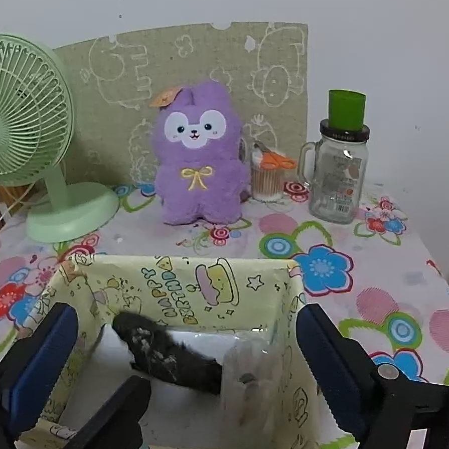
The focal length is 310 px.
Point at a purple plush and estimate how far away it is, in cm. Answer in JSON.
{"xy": [201, 180], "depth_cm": 42.4}
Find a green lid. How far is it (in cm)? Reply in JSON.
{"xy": [345, 105], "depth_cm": 33.7}
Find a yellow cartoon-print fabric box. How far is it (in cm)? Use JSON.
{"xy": [198, 295], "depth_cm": 25.1}
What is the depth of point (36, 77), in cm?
29.7
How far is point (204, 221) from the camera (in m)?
0.462
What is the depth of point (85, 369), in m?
0.257
